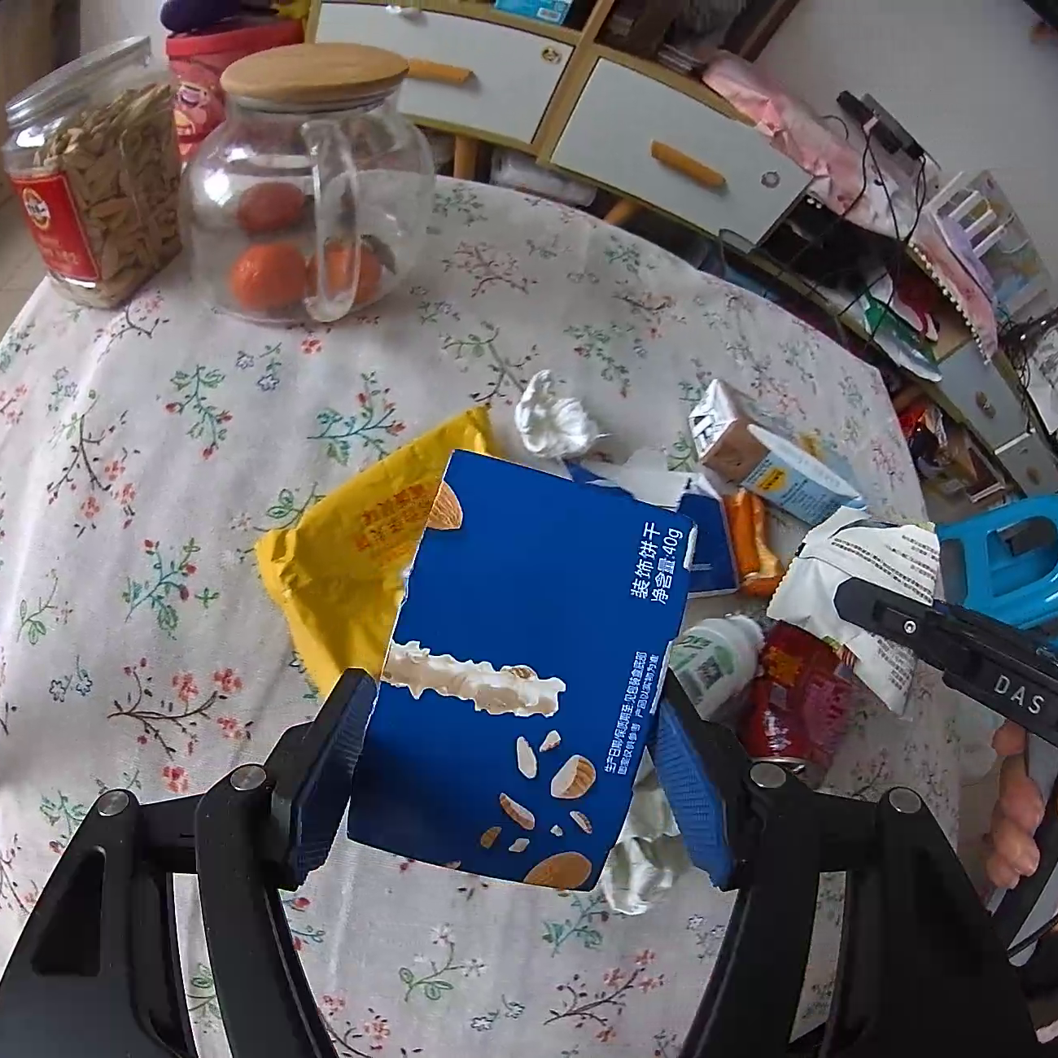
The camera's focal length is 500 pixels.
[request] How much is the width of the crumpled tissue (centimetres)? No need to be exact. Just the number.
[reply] 4
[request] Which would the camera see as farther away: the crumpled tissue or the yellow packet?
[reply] crumpled tissue
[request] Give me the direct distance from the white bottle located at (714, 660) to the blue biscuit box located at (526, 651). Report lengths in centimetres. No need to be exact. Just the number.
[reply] 12
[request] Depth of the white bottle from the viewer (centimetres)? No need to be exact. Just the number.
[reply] 19
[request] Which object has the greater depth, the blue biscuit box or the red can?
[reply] red can
